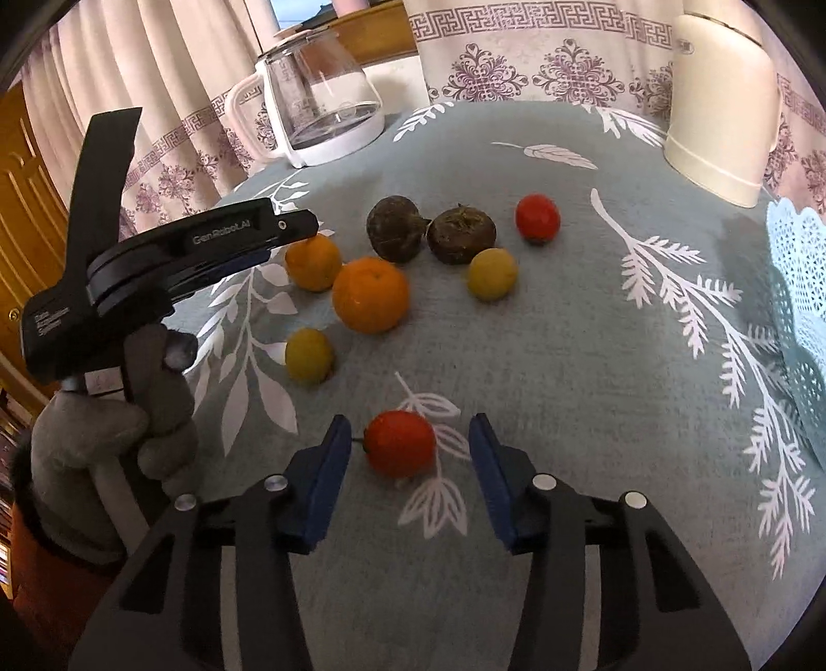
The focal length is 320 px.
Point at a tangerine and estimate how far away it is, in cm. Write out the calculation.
Pixel: (371, 292)
Endpoints: (332, 295), (409, 295)
Size in the image = 409 - 332 = 77 px
True size ~ 3.8 cm
Distance = focal length * true size / size in the image = 320 * 3.8 / 77 = 15.8 cm
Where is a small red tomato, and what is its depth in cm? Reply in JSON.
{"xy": [537, 215], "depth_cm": 16.1}
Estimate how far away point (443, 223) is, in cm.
17.7
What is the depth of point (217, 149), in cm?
55.6
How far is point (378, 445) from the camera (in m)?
0.11
